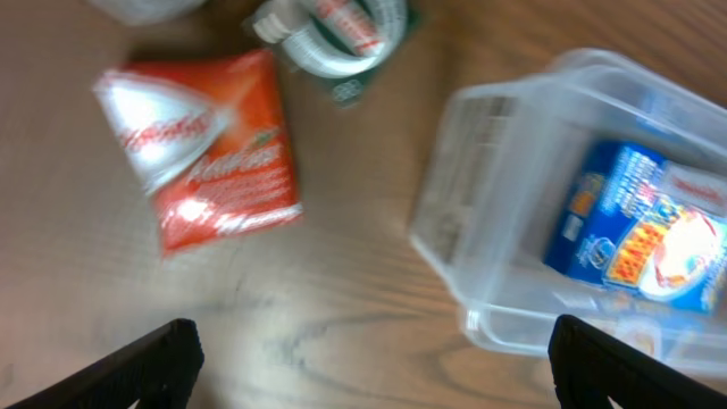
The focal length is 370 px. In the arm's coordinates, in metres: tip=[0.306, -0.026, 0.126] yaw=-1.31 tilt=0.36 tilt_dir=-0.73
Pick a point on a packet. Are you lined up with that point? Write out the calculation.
Packet: pixel (195, 113)
Spot straight below the gripper: (297, 204)
Gap right in the image ≈ -0.047 m
Gap up in the image ≈ 0.054 m
Image right, in the arm's axes = (cos(yaw), sin(yaw)) = (cos(-1.31), sin(-1.31)) = (0.258, -0.966)
Image up, in the arm's axes = (-sin(yaw), cos(yaw)) = (0.966, 0.258)
Move = gap right × image right + gap up × image up = -0.047 × (0.258, -0.966) + 0.054 × (0.966, 0.258) = (0.040, 0.059) m
Target = tip + move = (0.306, -0.026) + (0.040, 0.059) = (0.346, 0.033) m
Length of the move = √(0.040² + 0.059²) = 0.071 m
Lined up (within 0.02 m)? 0.071 ≥ 0.02, so no
